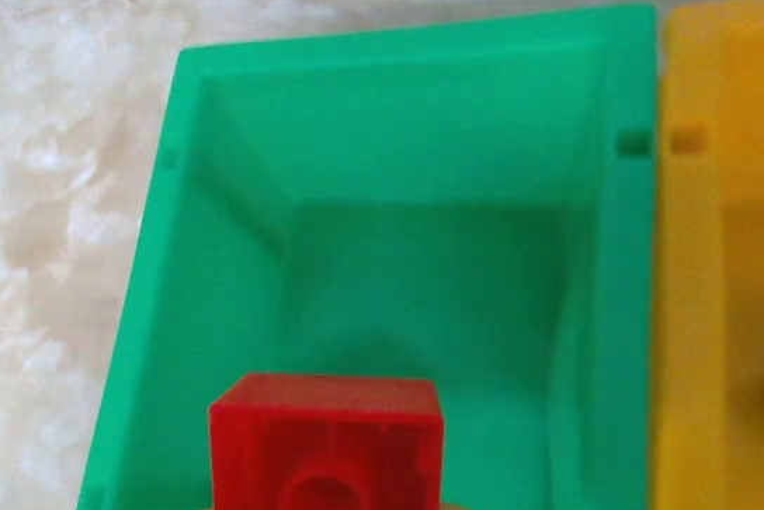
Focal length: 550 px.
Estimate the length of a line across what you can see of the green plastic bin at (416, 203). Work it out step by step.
Physical size ≈ 11.8 cm
Edge pixels: (132, 274), (648, 289)
Size in pixels = √((648 - 132)² + (289 - 274)²) = 516 px
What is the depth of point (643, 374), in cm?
10.4
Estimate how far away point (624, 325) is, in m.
0.107
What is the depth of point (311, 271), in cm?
21.2
